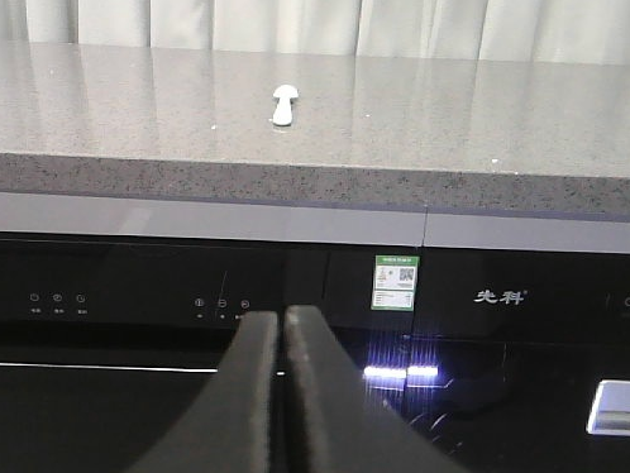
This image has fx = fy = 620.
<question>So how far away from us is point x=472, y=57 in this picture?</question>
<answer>47.0 in.</answer>
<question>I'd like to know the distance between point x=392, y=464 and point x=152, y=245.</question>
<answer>23.5 in.</answer>
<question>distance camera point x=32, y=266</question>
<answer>25.5 in.</answer>
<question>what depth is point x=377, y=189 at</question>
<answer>24.0 in.</answer>
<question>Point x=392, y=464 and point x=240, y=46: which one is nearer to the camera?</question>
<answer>Point x=392, y=464.</answer>
